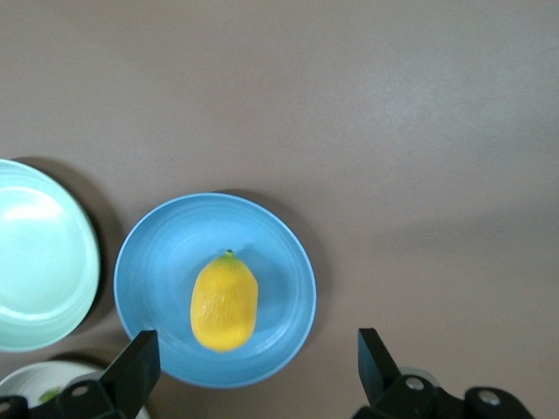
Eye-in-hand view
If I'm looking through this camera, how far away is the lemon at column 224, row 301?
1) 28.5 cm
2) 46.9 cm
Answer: 1
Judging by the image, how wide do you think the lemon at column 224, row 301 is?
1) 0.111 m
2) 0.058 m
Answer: 2
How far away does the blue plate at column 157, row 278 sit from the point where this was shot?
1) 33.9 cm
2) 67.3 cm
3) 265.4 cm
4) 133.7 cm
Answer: 1
